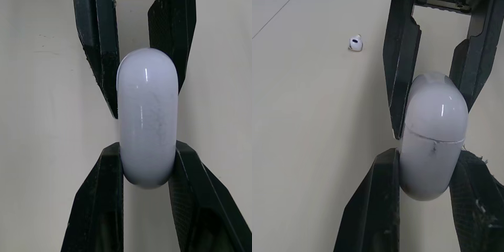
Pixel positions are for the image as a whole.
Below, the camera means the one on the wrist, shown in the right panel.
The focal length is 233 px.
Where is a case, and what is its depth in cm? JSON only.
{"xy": [431, 135], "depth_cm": 6.9}
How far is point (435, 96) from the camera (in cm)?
6.9
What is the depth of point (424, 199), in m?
0.083
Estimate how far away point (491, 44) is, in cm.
9.7
